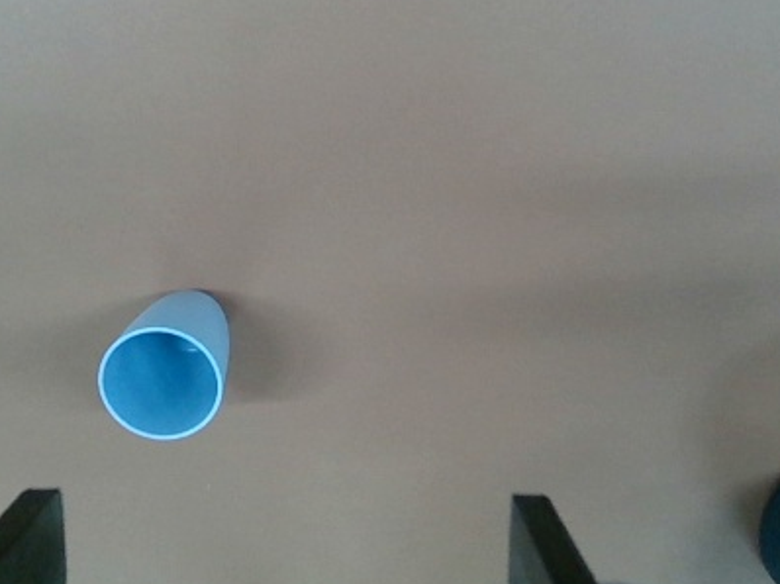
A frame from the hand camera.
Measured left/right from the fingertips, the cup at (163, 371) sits 11.5 cm left.
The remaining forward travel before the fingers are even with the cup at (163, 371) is 37.6 cm.
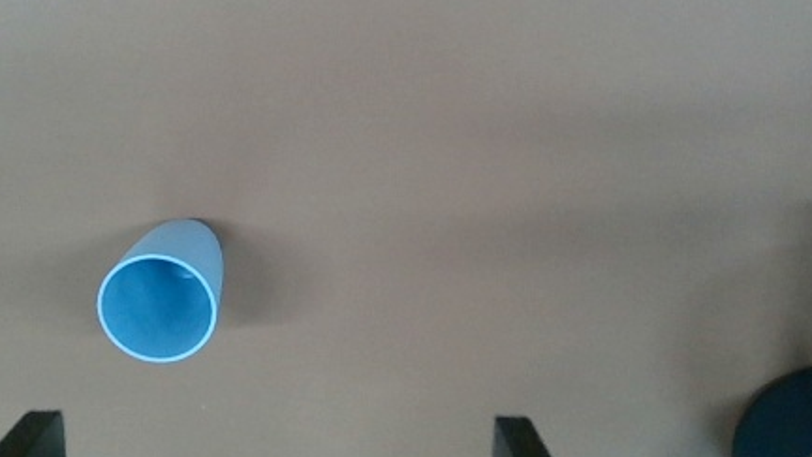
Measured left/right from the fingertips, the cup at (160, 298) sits 11.5 cm left.
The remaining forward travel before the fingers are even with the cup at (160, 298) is 37.6 cm.
